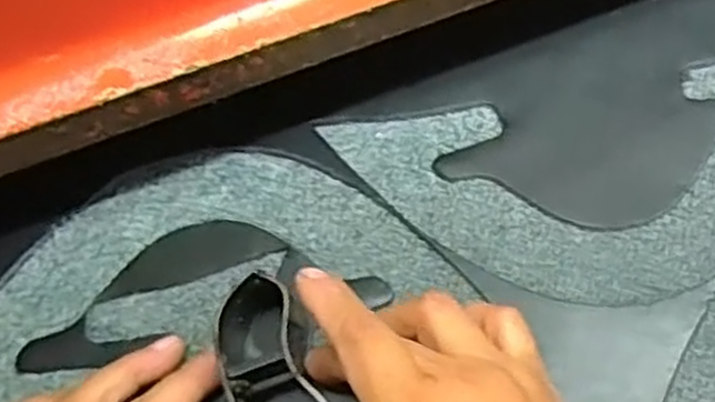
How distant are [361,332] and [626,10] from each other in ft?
0.770

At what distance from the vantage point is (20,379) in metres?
0.383

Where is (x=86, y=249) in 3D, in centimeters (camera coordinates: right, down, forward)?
(-12.3, 2.3, 40.7)

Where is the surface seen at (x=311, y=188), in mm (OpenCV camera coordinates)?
(-20, -6, 400)

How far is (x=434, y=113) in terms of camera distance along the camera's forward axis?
0.407 meters

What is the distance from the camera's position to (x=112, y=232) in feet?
1.340

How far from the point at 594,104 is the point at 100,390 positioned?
0.253 metres

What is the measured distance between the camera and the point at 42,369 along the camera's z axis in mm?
383

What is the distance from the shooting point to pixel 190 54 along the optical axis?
1.181 ft

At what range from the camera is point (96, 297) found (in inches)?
15.52

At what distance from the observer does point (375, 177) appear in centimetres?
39.6

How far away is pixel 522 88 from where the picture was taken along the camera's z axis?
0.400 metres

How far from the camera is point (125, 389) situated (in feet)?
1.151

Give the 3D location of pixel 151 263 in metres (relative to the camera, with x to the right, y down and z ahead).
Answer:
(-0.092, 0.029, 0.398)
